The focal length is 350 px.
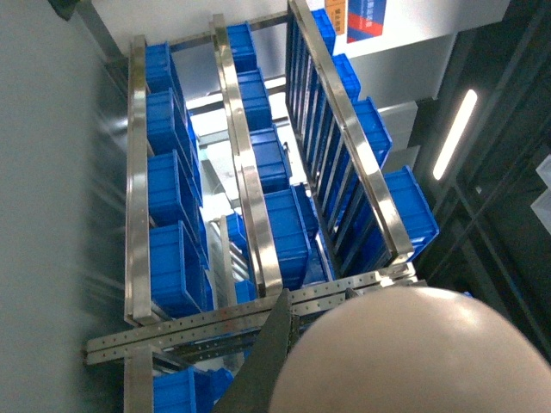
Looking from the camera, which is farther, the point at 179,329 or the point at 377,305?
the point at 179,329

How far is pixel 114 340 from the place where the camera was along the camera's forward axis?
1538mm

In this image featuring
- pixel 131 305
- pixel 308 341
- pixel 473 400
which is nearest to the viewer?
pixel 473 400

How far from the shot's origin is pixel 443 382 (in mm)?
64

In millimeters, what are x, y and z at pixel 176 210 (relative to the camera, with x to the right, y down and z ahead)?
(-546, -18, 1748)

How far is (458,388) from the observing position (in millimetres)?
63

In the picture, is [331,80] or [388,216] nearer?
[388,216]

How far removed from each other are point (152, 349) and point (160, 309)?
0.731 ft

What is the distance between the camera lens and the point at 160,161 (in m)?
1.879

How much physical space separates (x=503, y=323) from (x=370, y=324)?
28 mm

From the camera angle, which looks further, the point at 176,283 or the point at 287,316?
the point at 176,283

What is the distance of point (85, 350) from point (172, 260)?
584 mm

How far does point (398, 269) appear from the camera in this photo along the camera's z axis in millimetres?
1495

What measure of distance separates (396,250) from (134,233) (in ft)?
3.878

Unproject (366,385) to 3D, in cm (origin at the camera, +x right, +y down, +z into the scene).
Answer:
(1.6, 3.4, 6.7)

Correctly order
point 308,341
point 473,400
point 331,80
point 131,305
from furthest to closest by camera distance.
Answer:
point 331,80 → point 131,305 → point 308,341 → point 473,400

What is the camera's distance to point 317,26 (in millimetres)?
2412

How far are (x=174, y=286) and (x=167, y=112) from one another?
3.563ft

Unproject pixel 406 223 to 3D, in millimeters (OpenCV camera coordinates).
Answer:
(547, 42, 1542)

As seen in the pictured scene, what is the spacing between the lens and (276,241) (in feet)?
5.069

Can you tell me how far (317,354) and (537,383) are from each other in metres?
0.043

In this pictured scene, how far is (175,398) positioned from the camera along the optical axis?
50.89 inches

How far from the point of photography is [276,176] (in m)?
1.735
